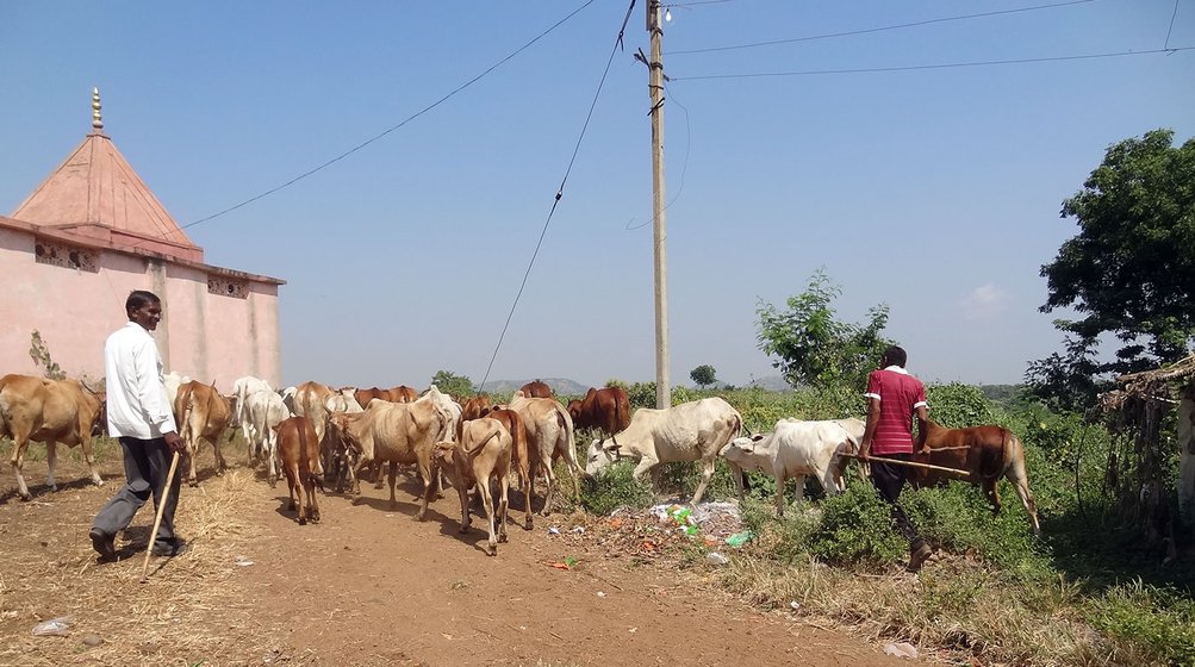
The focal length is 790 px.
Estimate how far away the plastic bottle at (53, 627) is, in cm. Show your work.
Edge pixels: (32, 629), (70, 625)
Physical size ≈ 24.5 cm
Size in pixels = √((70 - 32)² + (629 - 625)²) = 38 px
Distance from the camera = focal length × physical size / size in pixels = 790 × 24.5 / 38 = 509.3 cm
